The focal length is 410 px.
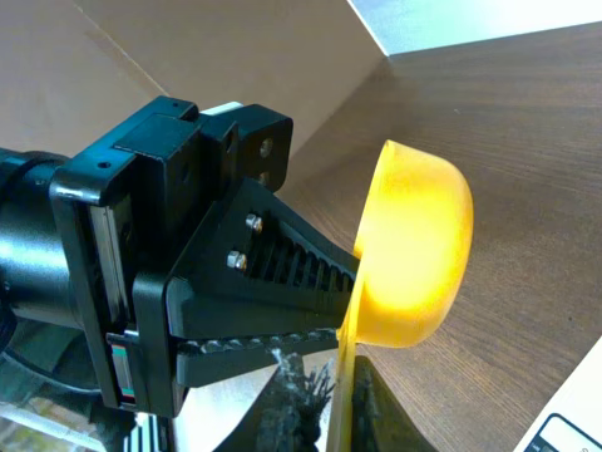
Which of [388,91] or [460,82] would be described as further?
[388,91]

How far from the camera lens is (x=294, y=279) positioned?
14.2cm

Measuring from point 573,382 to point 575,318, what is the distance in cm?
6.1

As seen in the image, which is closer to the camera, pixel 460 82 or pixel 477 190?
pixel 477 190

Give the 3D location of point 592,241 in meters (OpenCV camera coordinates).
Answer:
(0.230, 0.012, 0.303)

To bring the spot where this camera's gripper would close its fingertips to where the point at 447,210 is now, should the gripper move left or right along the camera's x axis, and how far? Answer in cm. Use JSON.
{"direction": "right", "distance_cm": 3.3}

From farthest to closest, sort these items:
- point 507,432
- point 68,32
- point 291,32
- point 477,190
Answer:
point 291,32, point 68,32, point 477,190, point 507,432

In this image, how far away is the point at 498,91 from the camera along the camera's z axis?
1.725ft

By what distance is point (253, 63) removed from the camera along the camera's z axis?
82.9 centimetres

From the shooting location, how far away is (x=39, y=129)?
742mm

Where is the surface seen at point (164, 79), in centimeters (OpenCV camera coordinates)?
(-25.5, -27.6, 78.6)

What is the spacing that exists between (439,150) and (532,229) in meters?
0.21

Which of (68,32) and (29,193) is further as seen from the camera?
(68,32)

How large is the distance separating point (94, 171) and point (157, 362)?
0.06 m

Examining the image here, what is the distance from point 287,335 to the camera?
5.31 inches

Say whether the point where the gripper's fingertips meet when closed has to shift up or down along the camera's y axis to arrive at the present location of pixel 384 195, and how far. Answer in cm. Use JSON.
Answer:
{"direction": "up", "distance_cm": 4.3}

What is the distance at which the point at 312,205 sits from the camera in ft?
2.21

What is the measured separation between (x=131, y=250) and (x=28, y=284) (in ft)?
0.12

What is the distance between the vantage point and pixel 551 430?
22.5 cm

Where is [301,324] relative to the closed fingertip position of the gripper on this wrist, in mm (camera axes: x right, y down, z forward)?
(-6, -4, 34)

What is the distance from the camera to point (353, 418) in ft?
0.24

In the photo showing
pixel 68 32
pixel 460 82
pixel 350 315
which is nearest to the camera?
pixel 350 315

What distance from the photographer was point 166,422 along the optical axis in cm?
53.9

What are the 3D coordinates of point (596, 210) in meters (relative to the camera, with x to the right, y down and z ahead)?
(0.244, -0.013, 0.318)

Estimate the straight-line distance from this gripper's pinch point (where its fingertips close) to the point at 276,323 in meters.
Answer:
0.04

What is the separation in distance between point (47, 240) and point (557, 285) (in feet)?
1.07

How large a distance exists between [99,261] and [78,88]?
76.1 cm
